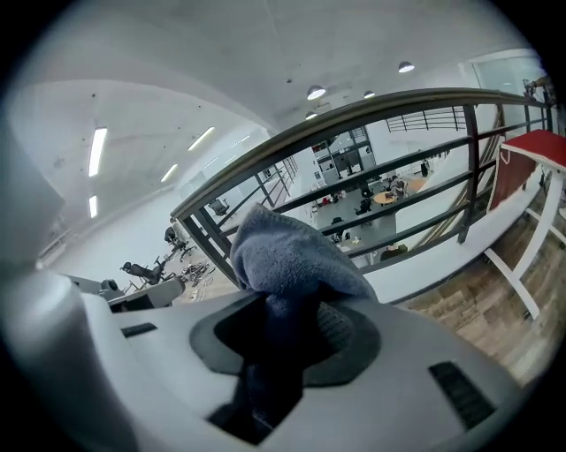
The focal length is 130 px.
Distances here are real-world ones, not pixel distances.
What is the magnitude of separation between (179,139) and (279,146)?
246.16 inches

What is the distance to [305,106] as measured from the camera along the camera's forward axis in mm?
5408

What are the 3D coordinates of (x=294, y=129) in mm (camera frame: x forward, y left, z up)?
(409, -38, 325)

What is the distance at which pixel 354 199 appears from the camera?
763.4cm

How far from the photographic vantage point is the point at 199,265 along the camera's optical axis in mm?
2493

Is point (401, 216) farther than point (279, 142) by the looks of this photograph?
Yes

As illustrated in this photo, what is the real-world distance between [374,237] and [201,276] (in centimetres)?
566.4

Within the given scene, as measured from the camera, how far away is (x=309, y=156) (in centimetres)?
778.5

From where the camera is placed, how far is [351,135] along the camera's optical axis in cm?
699.4

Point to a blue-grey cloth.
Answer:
[288,257]

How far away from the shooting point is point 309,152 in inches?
301.84

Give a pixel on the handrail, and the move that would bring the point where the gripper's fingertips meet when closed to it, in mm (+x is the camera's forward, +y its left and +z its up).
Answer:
(354, 112), offset (243, -251, 431)

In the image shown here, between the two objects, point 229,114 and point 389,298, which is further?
point 229,114

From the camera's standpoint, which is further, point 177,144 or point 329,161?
point 329,161

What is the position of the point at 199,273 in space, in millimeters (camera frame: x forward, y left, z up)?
(2235, 1604, -976)

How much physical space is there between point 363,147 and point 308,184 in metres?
4.470

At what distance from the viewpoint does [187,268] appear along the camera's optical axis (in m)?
2.416

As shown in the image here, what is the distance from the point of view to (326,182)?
8.664 metres

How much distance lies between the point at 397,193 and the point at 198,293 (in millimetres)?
6962
